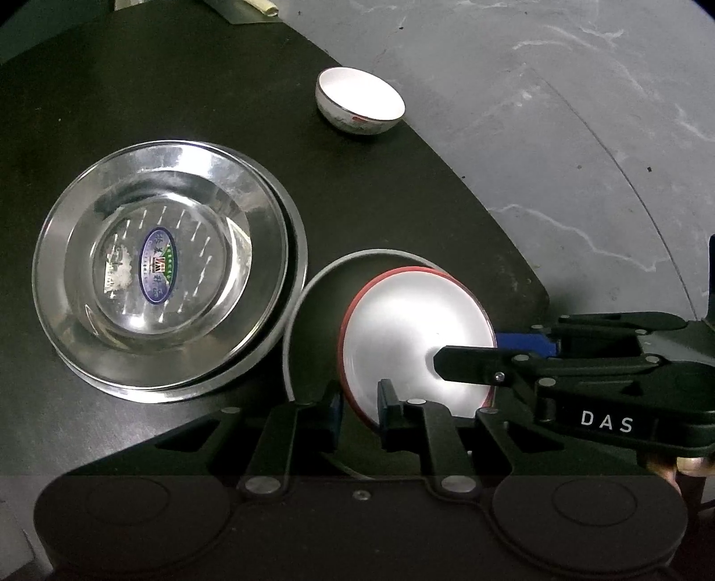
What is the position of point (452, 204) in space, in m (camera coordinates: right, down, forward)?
(0.086, -0.098, 0.301)

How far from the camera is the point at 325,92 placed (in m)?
0.24

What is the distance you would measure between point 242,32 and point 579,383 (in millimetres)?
474

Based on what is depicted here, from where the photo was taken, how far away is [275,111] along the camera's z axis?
0.26 metres

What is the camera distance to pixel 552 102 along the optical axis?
21.2 centimetres

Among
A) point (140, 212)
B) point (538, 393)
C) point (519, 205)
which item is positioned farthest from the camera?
point (519, 205)

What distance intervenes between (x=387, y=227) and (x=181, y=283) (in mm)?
158

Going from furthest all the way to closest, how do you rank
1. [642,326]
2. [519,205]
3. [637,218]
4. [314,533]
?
[519,205] → [637,218] → [642,326] → [314,533]

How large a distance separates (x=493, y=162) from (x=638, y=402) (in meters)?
0.28

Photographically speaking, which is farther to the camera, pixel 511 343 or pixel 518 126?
pixel 518 126

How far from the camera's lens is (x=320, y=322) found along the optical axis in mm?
164

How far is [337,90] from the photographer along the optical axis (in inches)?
10.46

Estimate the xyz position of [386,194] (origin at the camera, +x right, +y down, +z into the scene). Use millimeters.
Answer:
(20, -95, 271)

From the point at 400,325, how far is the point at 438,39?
0.929ft

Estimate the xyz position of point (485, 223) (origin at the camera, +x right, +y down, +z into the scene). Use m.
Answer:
(0.123, -0.084, 0.311)

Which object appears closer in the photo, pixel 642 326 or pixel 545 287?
pixel 642 326

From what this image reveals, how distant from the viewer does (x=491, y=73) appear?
0.762 ft

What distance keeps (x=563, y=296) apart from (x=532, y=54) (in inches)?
9.68

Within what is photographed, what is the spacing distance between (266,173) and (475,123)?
213 mm

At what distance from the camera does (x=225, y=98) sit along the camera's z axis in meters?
0.24

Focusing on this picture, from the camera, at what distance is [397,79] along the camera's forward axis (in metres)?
0.30

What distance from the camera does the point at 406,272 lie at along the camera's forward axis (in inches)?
6.74
